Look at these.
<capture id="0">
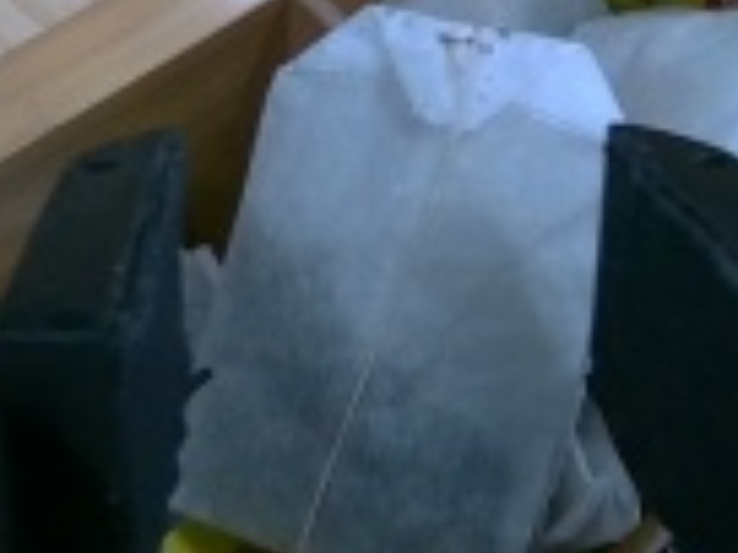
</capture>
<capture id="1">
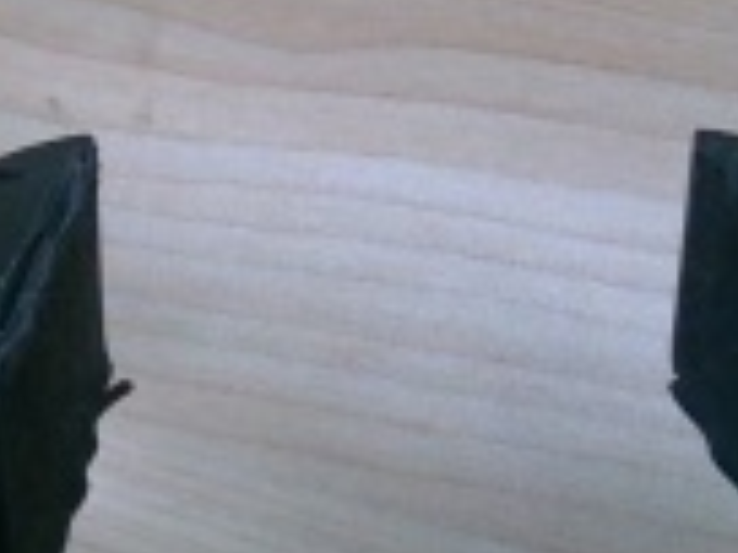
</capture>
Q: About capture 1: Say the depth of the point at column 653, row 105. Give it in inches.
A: Its depth is about 7.3 inches.
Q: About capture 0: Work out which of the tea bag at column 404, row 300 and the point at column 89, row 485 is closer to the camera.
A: The point at column 89, row 485 is closer to the camera.
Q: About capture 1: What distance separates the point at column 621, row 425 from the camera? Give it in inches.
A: About 6.4 inches.
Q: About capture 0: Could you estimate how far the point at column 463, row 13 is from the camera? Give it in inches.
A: It's about 5.9 inches away.
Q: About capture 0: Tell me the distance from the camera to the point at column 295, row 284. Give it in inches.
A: 4.7 inches from the camera.
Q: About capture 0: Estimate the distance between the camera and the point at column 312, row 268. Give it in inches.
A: Roughly 4.7 inches.
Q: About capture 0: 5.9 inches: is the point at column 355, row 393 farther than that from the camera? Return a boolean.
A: False
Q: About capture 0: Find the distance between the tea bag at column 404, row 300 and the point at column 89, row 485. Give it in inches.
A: 2.0 inches
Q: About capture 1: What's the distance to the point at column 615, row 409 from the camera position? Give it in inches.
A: It's about 6.4 inches away.
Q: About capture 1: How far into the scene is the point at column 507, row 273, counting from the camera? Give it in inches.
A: Somewhere near 6.8 inches.
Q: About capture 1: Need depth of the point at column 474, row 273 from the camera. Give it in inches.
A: Maybe 6.8 inches.
